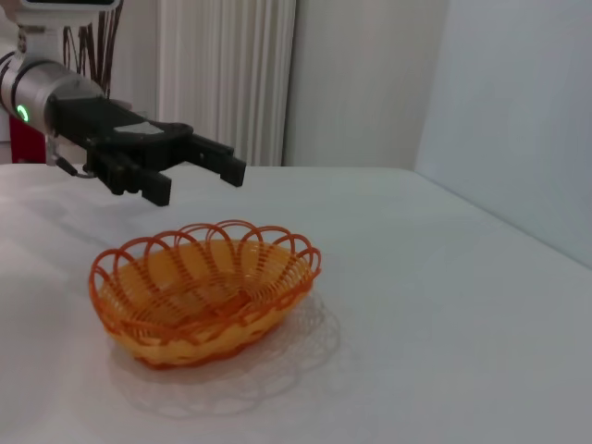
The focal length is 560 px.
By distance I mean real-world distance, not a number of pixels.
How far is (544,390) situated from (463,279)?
16.0cm

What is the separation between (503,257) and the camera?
1.857 feet

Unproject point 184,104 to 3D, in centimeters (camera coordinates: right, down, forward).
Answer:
(-36.1, -36.3, 172.0)

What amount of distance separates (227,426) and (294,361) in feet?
0.240

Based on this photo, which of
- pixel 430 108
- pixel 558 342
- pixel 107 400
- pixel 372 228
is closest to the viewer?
pixel 107 400

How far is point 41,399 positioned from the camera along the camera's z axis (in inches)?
11.98

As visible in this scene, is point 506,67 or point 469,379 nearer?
point 469,379

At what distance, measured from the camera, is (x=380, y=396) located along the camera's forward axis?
0.339m

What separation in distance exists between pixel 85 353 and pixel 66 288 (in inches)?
3.60

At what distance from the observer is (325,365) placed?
0.359 meters

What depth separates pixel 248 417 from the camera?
306mm

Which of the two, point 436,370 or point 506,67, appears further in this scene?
point 506,67

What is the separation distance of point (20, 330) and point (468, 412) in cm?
28.5

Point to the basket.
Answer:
(204, 289)

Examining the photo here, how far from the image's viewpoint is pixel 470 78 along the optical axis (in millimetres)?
776

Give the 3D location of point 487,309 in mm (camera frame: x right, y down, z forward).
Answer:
(152, 71, 462)

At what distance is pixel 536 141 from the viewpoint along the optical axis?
656mm

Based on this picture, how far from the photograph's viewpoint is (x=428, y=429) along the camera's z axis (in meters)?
0.319
